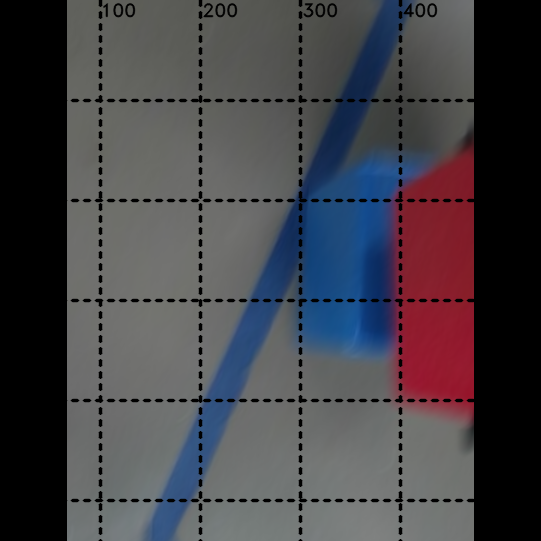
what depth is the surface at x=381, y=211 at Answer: The depth is 7.1 inches.
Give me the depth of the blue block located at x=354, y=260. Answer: Around 7.1 inches.
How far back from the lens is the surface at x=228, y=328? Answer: The surface at x=228, y=328 sits about 8.7 inches away.
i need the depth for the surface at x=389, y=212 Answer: The depth is 7.2 inches.
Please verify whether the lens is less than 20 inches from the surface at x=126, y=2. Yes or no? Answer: yes
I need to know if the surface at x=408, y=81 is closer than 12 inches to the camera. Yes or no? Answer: yes
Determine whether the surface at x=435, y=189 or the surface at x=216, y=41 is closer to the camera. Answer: The surface at x=435, y=189 is closer.
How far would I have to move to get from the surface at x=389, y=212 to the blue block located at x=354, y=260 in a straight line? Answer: ~0.6 inches
